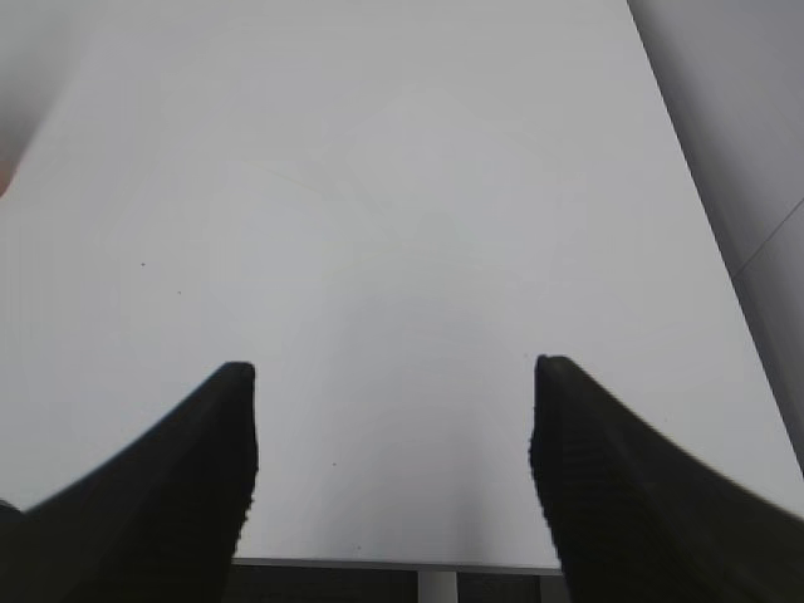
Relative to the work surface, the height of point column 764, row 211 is 0.6 inches.
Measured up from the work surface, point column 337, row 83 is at 0.0 inches.
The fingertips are 8.4 inches off the work surface.
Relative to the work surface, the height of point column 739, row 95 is 1.7 inches.
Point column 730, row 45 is 2.2 inches above the work surface.
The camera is 12.8 inches above the work surface.
